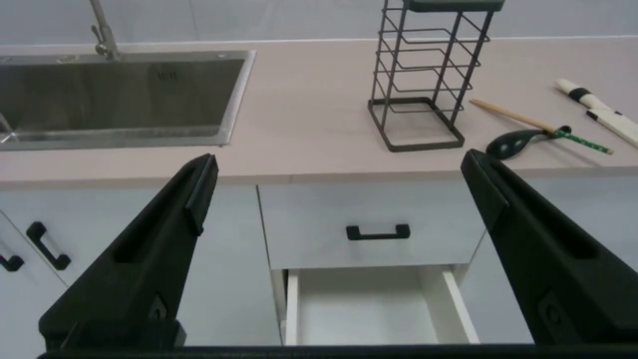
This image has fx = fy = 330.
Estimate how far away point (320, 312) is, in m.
0.706
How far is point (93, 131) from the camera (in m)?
0.844
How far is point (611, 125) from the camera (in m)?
0.528
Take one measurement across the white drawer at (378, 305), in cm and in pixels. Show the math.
Real span ≈ 31.8 cm
Edges: (287, 307), (463, 304)
Span in pixels = √((463 − 287)² + (307 − 304)²) = 176 px
